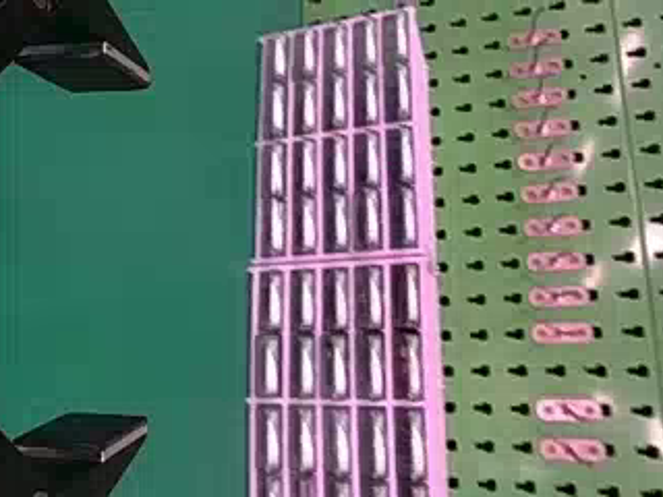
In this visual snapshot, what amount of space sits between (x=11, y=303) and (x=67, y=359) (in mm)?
57

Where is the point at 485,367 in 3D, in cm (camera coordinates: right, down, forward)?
(21.8, 16.9, 61.6)

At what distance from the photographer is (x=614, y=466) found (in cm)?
53.1

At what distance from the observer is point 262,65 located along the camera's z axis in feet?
2.083

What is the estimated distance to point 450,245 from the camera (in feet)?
2.146

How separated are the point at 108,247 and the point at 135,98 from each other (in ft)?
0.452

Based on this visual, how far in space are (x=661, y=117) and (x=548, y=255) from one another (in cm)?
25.1

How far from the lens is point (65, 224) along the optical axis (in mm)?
331

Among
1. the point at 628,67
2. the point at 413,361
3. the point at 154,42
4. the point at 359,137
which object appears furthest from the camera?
the point at 628,67

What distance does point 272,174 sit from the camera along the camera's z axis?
59.0 cm

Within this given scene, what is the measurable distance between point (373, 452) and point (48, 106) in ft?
1.436

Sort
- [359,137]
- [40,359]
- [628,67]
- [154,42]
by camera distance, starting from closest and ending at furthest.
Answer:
[40,359] → [154,42] → [359,137] → [628,67]

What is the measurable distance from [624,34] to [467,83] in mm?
233

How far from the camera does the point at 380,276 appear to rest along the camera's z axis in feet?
1.710

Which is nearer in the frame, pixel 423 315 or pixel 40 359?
pixel 40 359

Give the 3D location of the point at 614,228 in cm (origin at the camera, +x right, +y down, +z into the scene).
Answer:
(38.8, -2.7, 58.3)

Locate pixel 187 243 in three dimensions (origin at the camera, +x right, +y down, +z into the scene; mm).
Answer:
(-144, -5, 462)

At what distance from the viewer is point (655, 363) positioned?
53.6 centimetres

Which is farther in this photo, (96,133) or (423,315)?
(423,315)

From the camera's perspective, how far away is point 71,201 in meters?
0.337

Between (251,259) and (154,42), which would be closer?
(154,42)

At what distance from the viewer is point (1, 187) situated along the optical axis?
29.1cm

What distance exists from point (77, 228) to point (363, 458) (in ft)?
1.196
